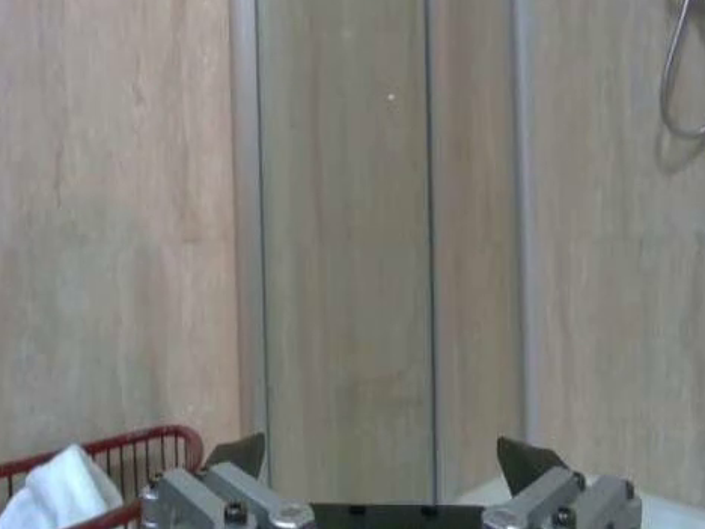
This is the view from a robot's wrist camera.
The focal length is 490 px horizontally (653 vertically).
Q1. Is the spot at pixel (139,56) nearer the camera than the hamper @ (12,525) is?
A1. No

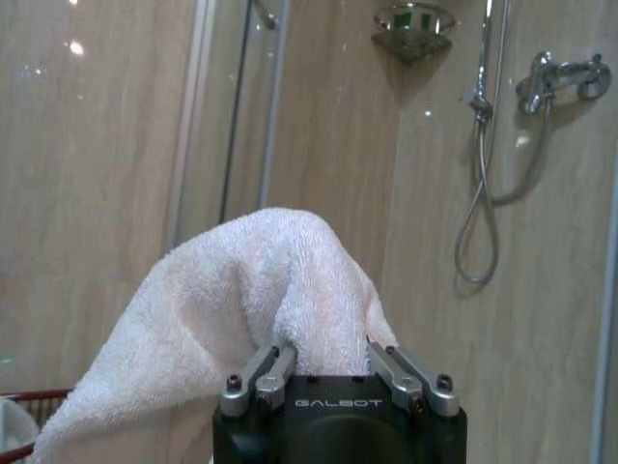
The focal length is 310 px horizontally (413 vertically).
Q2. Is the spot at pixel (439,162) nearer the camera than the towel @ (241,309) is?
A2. No

